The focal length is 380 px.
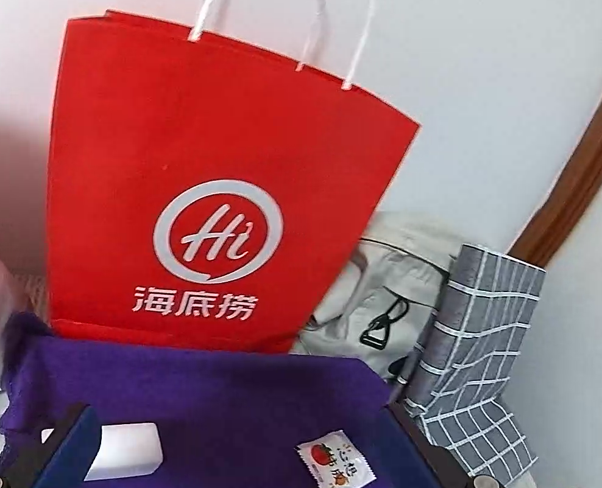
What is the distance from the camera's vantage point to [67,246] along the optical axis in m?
0.21

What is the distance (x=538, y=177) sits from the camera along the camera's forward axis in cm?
54.8

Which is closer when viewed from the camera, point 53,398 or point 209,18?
point 53,398

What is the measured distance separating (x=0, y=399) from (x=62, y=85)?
24.5 cm

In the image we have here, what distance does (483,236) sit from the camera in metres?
0.59

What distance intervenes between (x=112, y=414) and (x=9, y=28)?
328mm

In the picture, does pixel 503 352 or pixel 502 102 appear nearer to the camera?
pixel 502 102

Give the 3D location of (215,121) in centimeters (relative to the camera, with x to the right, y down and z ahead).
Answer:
(-4.5, -6.9, 19.6)

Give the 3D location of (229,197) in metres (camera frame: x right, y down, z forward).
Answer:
(-0.043, -0.029, 0.228)

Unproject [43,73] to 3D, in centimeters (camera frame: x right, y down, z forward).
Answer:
(-19.3, -14.8, 22.5)

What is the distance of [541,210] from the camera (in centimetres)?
59.8

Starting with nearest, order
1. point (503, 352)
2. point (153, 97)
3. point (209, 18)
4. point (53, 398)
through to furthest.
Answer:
point (153, 97)
point (53, 398)
point (209, 18)
point (503, 352)

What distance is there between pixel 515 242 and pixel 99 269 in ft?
2.26

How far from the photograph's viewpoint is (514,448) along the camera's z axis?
415 mm

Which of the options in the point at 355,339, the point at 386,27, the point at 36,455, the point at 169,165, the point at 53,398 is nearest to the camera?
the point at 36,455

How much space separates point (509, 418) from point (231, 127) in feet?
1.82

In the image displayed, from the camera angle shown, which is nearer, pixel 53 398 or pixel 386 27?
pixel 53 398

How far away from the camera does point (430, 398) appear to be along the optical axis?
36.8 cm

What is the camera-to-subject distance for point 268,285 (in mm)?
289

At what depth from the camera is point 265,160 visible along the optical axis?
0.22m

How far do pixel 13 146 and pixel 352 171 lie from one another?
0.908 ft

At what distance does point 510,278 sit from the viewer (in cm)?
39.6

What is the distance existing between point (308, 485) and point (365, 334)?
0.16 meters
